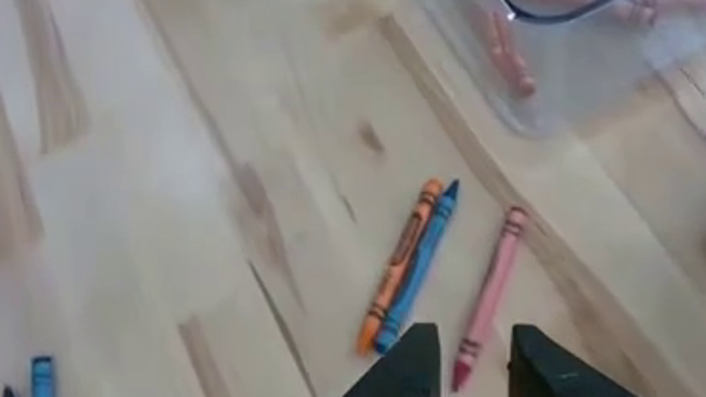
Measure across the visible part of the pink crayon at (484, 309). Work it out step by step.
Real size ≈ 8.9 cm
Endpoints: (456, 389), (521, 209)
Apparent size = √((521 - 456)² + (389 - 209)²) = 191 px
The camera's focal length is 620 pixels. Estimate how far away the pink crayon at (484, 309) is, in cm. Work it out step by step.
Distance from the camera = focal length × real size / apparent size = 620 × 8.9 / 191 = 28.9 cm
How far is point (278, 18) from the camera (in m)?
0.358
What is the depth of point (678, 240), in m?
0.290
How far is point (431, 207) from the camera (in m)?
0.300
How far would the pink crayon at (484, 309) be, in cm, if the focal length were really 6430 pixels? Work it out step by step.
Distance from the camera = focal length × real size / apparent size = 6430 × 8.9 / 191 = 299.6 cm
